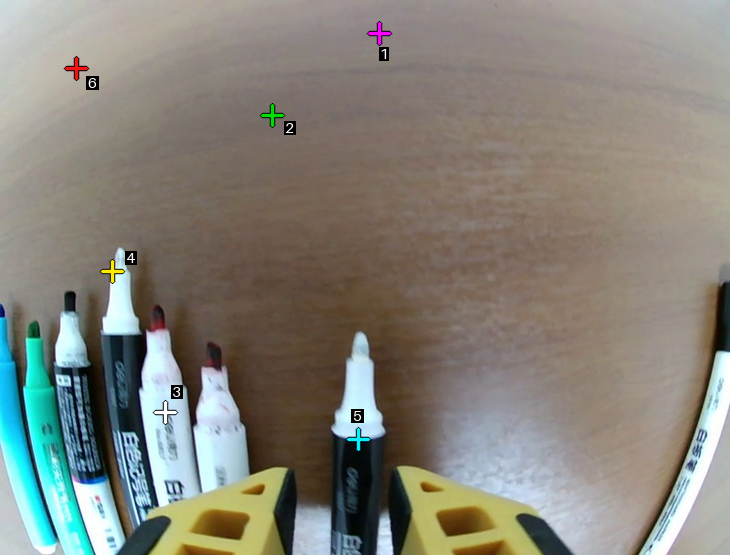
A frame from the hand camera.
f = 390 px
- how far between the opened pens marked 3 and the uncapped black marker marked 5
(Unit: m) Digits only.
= 0.056
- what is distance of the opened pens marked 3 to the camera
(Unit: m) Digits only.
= 0.098
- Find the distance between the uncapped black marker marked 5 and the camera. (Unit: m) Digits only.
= 0.096
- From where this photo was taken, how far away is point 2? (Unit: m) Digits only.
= 0.116
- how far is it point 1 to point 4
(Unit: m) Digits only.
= 0.124
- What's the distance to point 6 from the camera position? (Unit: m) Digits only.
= 0.125
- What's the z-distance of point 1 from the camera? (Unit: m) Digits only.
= 0.116
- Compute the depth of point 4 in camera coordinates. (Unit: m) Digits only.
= 0.107
